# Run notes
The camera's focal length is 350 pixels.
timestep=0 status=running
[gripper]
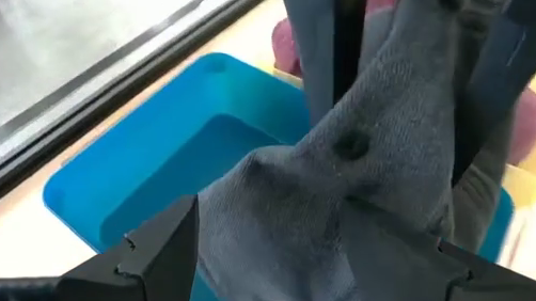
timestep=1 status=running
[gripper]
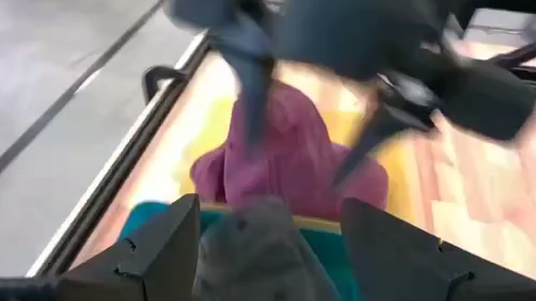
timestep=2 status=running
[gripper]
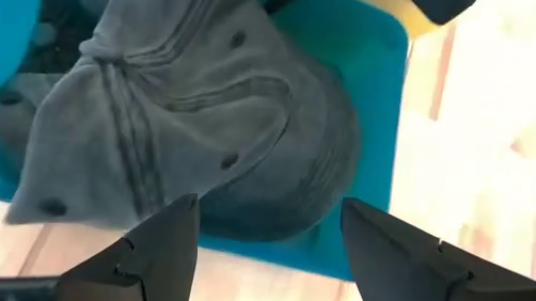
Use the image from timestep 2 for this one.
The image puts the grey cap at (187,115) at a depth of 17.0 centimeters.
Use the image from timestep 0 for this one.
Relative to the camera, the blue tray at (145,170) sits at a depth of 30.5 centimeters.
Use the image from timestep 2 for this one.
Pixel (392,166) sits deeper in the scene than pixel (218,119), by 5.7 centimeters.
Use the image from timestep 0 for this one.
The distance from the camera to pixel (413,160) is 9.5 centimeters.
